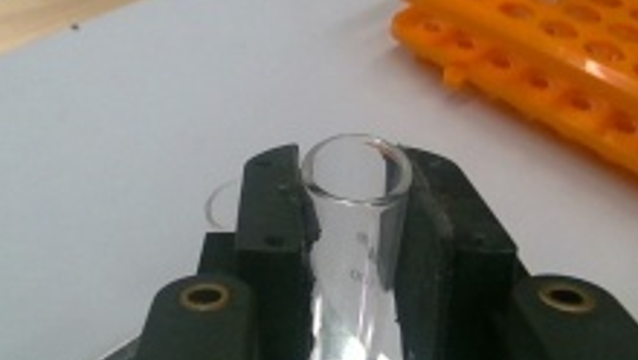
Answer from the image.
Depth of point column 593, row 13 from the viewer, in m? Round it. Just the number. 0.31
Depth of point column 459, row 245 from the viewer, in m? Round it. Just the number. 0.08
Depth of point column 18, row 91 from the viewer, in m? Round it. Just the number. 0.32
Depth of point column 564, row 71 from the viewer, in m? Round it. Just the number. 0.28
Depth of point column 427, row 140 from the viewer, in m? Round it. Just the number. 0.31
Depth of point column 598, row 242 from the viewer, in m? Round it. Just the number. 0.27
